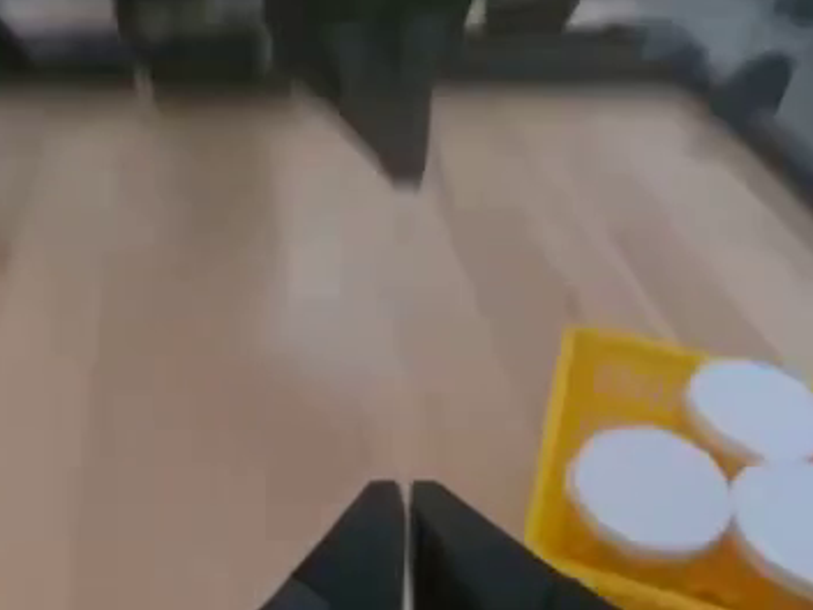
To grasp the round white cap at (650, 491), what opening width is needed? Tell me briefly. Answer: That'd be about 4.5 cm.
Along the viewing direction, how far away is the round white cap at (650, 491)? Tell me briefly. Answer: I'd say 21.8 cm.
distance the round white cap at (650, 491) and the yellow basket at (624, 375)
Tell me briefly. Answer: Just about 8.3 cm.
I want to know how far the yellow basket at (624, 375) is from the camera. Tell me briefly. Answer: The camera is 28.9 cm from the yellow basket at (624, 375).
